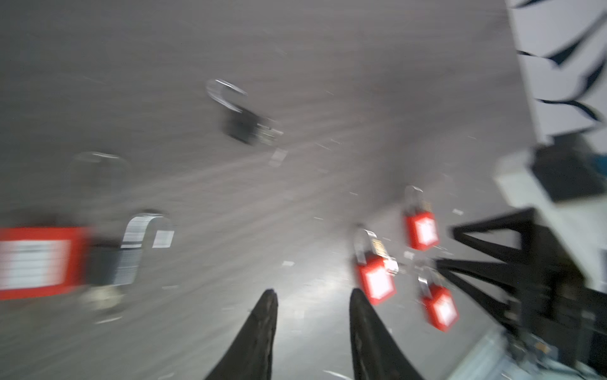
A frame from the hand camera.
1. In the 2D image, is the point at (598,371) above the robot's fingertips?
no
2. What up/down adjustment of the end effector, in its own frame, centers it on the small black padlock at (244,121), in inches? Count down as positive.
-1.6
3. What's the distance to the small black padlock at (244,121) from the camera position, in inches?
9.0
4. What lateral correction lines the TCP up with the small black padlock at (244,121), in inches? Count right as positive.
-2.7
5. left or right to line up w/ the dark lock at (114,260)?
left
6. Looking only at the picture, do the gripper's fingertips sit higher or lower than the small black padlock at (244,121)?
lower
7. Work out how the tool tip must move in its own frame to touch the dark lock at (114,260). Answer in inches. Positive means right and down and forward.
(-6.4, 1.8, 2.8)
